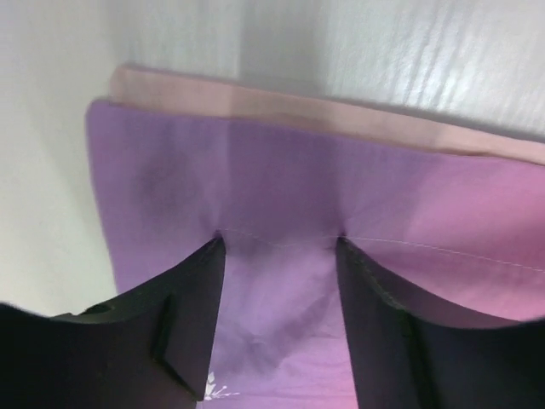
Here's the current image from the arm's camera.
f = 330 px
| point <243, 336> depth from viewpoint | 17.4 centimeters |
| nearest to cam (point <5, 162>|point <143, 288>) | point <143, 288> |
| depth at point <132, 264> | 15.4 centimeters |
